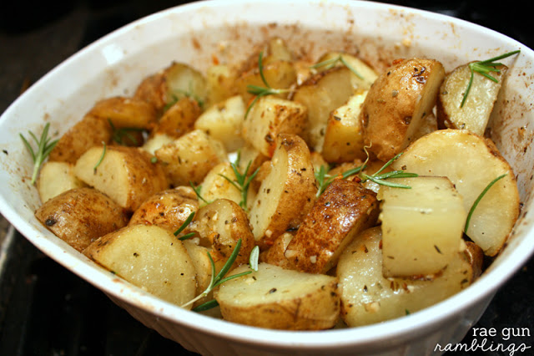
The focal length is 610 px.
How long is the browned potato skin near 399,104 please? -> 5.0 cm
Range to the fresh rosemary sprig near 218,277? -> 26.3 cm
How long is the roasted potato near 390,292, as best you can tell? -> 5.3 cm
